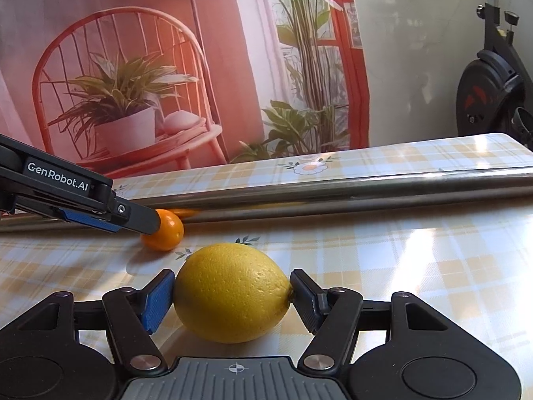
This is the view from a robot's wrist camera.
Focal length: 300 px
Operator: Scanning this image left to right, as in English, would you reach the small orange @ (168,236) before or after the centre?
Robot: Before
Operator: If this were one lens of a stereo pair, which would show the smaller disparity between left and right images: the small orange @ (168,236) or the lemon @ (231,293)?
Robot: The small orange
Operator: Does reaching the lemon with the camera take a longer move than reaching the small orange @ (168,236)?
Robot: No
